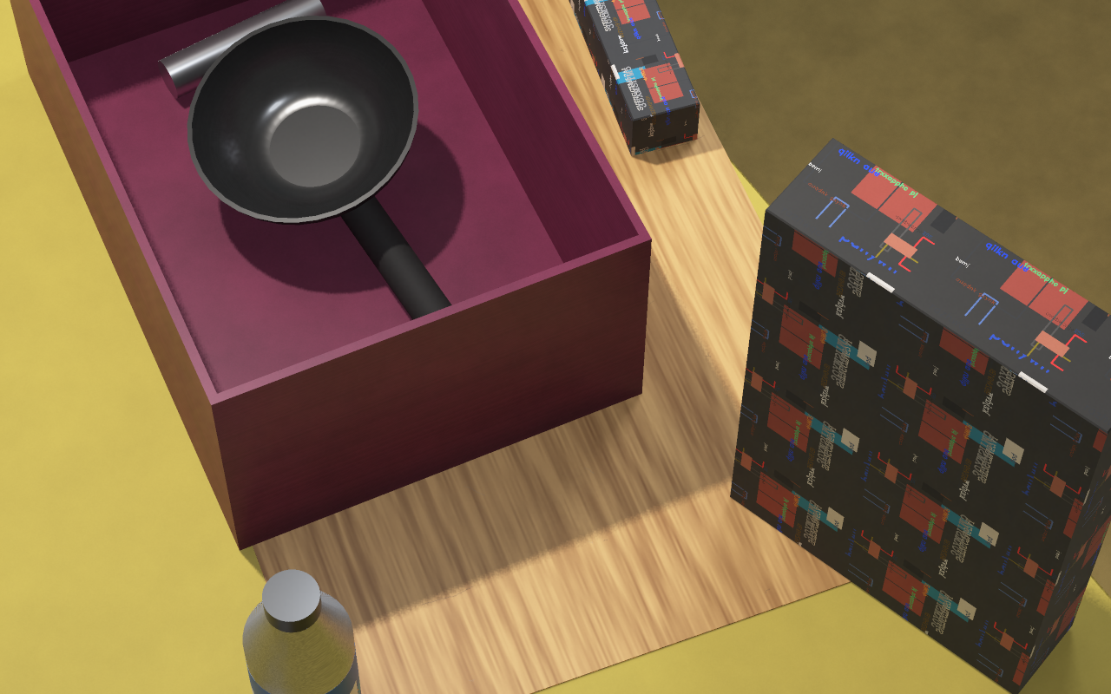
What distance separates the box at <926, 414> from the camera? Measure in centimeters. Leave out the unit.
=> 146
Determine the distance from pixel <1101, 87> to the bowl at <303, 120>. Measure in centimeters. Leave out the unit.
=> 137
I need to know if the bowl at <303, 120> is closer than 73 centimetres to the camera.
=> No
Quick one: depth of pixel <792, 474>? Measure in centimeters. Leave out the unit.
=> 161
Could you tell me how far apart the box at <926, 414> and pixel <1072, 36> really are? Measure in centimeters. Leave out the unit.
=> 159
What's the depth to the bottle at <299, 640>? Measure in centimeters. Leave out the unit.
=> 148
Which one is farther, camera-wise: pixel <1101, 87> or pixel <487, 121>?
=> pixel <1101, 87>
